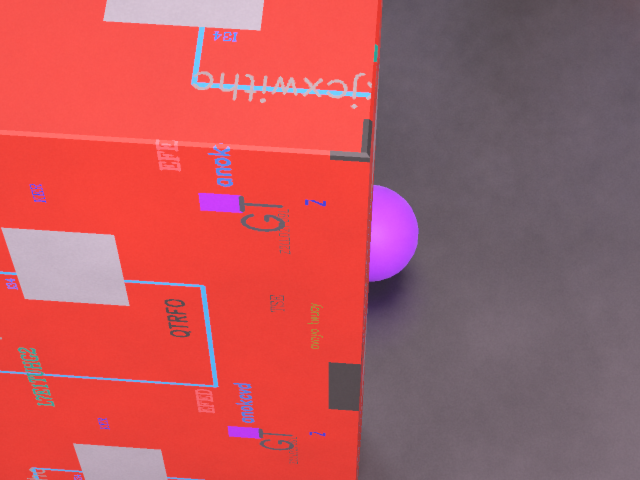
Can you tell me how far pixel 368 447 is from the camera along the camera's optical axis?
2.099 feet

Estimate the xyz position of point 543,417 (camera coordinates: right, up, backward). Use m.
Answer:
(0.089, -0.071, -0.646)

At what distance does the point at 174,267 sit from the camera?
0.42 metres

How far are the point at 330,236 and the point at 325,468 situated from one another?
148mm

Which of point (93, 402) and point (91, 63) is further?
point (93, 402)

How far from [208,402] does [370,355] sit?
179 mm

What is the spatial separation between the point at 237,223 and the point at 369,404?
0.26 metres

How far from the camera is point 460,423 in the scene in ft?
2.12

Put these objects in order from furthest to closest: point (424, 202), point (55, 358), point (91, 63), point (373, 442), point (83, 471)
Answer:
point (424, 202), point (373, 442), point (83, 471), point (55, 358), point (91, 63)

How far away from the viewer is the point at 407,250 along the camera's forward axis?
655 millimetres

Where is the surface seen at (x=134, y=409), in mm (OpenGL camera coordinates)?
(-57, -52, -498)

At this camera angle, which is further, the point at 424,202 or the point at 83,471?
the point at 424,202

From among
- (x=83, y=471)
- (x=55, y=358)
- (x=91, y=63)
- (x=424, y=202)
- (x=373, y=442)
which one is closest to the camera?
(x=91, y=63)

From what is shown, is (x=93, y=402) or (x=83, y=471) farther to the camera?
(x=83, y=471)

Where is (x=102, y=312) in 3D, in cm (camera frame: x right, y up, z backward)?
(-6.0, -2.0, -44.4)

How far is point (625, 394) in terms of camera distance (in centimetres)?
65.1

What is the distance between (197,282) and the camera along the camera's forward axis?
0.42 meters

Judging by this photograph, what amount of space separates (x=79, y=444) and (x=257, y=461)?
5.8 centimetres

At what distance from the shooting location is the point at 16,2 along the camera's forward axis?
1.279 ft

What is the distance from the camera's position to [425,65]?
0.73 m

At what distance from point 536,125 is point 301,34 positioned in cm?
34.8

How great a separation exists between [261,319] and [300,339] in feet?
0.05

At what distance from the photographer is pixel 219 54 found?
0.38 m
